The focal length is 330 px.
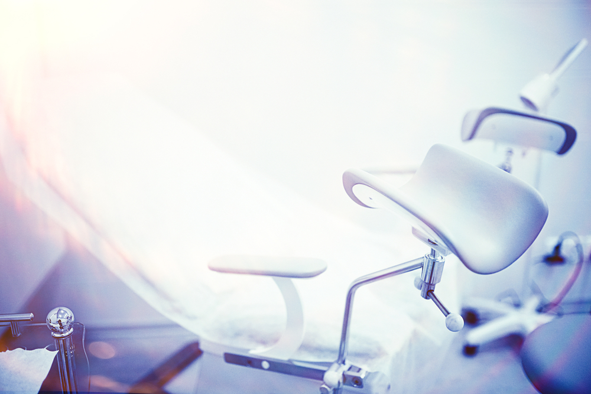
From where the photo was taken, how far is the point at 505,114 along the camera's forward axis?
51.8 inches

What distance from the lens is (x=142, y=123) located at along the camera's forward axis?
134cm

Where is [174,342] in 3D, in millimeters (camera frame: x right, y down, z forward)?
(-571, 690, 1577)

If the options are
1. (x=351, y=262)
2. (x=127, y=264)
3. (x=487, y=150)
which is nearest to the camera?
(x=127, y=264)

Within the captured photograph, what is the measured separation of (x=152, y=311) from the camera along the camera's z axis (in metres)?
1.66

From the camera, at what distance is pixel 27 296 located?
1.31 m

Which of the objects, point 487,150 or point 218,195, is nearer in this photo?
point 218,195

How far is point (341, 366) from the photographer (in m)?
0.89

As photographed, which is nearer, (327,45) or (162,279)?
(162,279)

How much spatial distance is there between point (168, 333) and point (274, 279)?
103cm

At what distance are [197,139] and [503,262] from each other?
3.95 feet

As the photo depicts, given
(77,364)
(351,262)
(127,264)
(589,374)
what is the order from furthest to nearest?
(351,262) → (127,264) → (77,364) → (589,374)

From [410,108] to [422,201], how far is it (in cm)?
86

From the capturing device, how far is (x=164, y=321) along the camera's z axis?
166 cm

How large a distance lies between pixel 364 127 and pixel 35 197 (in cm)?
136

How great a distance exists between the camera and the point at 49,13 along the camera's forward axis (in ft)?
4.41

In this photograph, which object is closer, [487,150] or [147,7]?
[147,7]

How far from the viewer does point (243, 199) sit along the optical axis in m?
1.44

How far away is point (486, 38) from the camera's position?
1.57m

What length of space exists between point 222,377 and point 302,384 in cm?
29

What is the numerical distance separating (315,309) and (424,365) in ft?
1.29

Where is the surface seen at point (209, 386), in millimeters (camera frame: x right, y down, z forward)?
(-293, 645, 1138)

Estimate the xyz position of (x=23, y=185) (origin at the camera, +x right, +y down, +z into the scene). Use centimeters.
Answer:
(-95, -4, 117)
